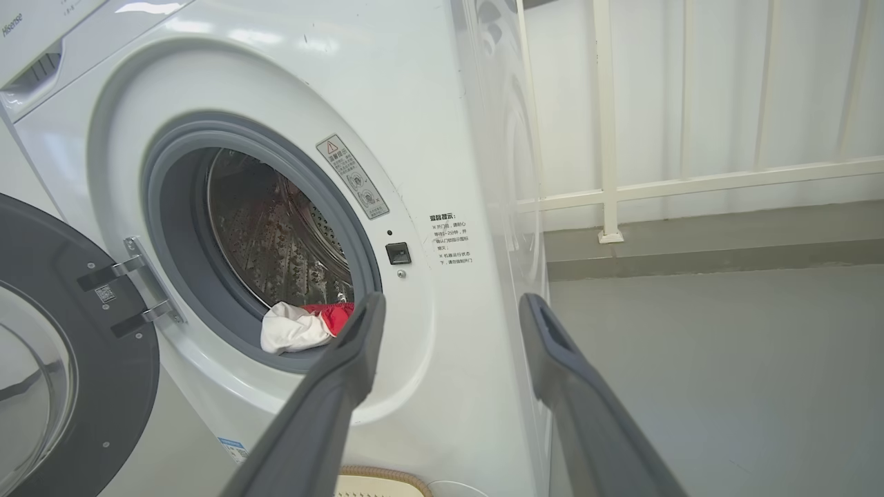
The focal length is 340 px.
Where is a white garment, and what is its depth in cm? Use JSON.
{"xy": [295, 332], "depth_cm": 46.5}
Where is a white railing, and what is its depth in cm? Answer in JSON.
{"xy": [655, 188], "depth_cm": 94.4}
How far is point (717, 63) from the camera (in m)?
0.815
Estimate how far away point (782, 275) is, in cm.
85.8
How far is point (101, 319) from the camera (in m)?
0.407
